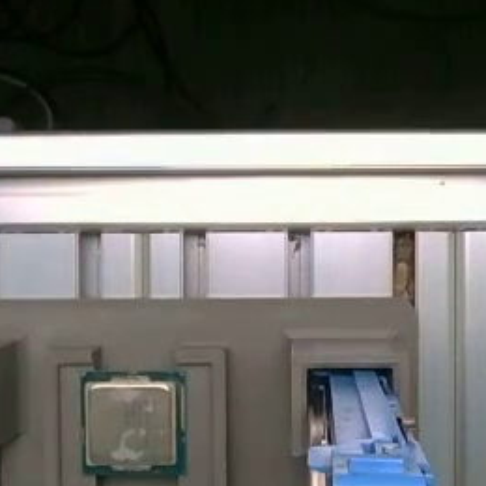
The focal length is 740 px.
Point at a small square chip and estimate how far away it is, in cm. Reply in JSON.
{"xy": [133, 410], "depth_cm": 25.9}
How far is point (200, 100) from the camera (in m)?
1.100
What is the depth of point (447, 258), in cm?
28.2
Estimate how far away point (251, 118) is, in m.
1.102
